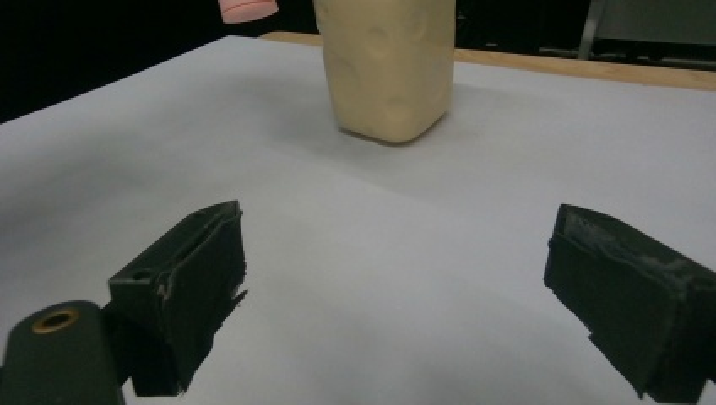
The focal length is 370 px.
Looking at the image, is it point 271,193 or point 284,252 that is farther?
point 271,193

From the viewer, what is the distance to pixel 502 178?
24.7cm

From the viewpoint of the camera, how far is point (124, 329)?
0.065 metres

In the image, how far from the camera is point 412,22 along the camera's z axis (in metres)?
0.233

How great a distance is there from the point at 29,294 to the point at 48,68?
514mm

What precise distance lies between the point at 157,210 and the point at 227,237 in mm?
219

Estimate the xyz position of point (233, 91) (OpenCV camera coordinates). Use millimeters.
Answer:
(-142, -130, 425)

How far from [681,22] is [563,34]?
0.355m

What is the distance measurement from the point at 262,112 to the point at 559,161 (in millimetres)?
273

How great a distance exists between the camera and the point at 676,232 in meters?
0.194

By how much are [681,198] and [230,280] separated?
0.254 meters

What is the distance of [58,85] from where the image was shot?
0.577 metres

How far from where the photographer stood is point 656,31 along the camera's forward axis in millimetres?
1265

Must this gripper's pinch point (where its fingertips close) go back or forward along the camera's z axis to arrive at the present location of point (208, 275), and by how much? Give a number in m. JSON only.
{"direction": "back", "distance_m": 0.036}

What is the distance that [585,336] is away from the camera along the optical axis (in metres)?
0.159

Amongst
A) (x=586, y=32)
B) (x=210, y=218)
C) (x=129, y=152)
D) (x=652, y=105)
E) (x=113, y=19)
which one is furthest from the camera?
(x=586, y=32)

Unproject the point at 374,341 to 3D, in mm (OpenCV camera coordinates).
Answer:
(8, 64, 170)

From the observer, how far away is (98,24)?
0.594 m

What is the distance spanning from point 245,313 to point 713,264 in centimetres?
23.3

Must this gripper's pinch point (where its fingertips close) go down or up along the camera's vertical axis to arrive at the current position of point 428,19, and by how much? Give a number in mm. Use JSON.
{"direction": "up", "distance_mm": 130}

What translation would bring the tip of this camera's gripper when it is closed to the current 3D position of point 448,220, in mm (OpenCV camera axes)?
(47, 2, 111)

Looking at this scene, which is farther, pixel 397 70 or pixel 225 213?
pixel 397 70

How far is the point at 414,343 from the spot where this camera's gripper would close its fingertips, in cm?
8.0

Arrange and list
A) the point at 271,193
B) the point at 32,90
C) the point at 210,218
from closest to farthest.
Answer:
1. the point at 210,218
2. the point at 271,193
3. the point at 32,90

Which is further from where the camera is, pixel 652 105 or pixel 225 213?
pixel 652 105

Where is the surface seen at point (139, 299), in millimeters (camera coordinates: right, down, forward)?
(-37, 16, 62)

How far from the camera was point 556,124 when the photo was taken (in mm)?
289
